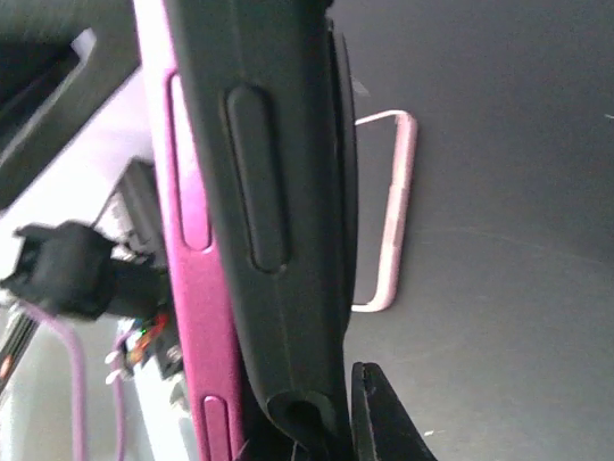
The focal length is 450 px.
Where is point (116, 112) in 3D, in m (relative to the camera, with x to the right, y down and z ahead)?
(-0.288, -0.179, 0.680)

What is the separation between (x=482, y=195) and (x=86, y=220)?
0.681 meters

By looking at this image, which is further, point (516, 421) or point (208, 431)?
point (516, 421)

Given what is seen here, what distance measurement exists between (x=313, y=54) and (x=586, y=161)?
24.5 cm

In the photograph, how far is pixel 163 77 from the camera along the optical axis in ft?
0.182

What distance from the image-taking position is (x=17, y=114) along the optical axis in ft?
0.410

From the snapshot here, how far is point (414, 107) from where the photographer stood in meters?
0.335

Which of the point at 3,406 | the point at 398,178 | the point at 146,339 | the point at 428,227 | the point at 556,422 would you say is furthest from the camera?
the point at 3,406

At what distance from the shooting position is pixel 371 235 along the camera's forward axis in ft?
1.053

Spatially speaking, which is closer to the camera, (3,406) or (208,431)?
(208,431)

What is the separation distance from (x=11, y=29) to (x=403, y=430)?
12.2 cm

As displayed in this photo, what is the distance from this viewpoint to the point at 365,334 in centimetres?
30.3

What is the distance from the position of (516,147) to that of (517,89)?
41 mm

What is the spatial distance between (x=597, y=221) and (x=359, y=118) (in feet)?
0.670

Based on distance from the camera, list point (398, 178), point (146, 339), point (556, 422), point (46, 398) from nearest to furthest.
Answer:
point (556, 422)
point (398, 178)
point (146, 339)
point (46, 398)

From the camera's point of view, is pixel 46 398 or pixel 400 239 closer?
pixel 400 239

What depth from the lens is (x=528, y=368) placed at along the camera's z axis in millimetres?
225

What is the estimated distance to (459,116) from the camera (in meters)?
0.304

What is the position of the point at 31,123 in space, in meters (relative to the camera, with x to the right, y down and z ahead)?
(-0.074, -0.029, 0.121)

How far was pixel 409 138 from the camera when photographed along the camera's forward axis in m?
0.322

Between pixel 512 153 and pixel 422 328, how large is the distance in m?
0.121

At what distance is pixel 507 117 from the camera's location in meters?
0.277

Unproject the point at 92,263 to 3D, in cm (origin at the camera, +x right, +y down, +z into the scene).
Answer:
(-19.8, 3.1, 41.4)
